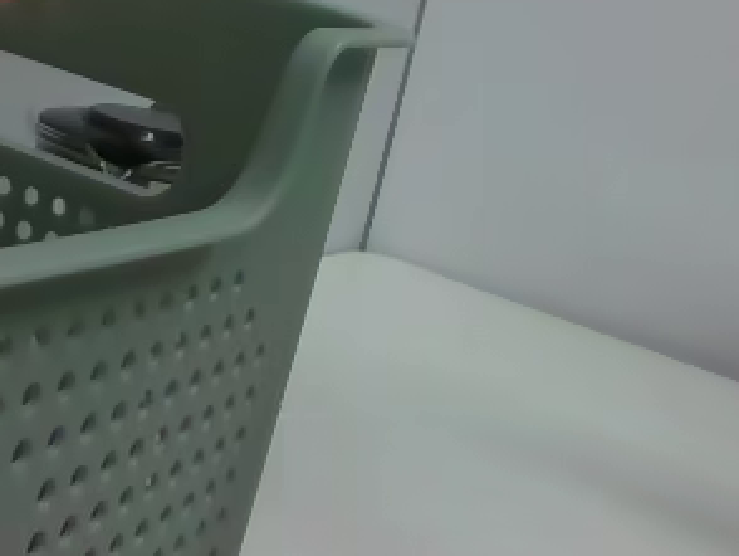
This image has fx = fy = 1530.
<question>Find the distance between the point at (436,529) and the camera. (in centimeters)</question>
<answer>Looking through the camera, the point at (436,529) is about 57.8 centimeters away.</answer>
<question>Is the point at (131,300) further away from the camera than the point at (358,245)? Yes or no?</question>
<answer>No.</answer>
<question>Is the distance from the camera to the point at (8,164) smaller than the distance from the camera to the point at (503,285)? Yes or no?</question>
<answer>Yes.</answer>
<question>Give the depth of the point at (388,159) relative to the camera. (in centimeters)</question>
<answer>Relative to the camera, the point at (388,159) sits at a depth of 95.1 centimeters.</answer>
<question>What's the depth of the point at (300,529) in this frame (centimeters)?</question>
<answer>The point at (300,529) lies at roughly 54.9 centimeters from the camera.</answer>
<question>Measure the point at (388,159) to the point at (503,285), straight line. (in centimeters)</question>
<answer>Between the point at (388,159) and the point at (503,285), the distance is 10.6 centimeters.</answer>
